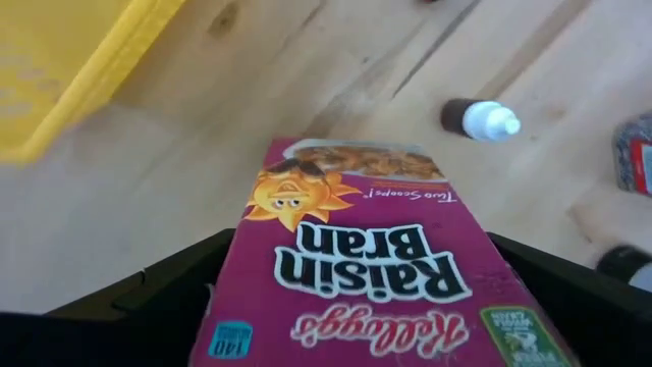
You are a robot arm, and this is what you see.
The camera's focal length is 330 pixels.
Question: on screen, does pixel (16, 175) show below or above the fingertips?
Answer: above

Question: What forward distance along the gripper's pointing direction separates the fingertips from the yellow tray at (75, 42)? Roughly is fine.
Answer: 6 centimetres

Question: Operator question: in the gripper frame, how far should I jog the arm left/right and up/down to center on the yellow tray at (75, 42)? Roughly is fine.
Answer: 12 centimetres left; 7 centimetres up

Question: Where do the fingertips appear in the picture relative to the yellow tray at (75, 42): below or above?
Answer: below

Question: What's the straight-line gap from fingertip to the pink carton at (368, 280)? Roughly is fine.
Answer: 3 centimetres

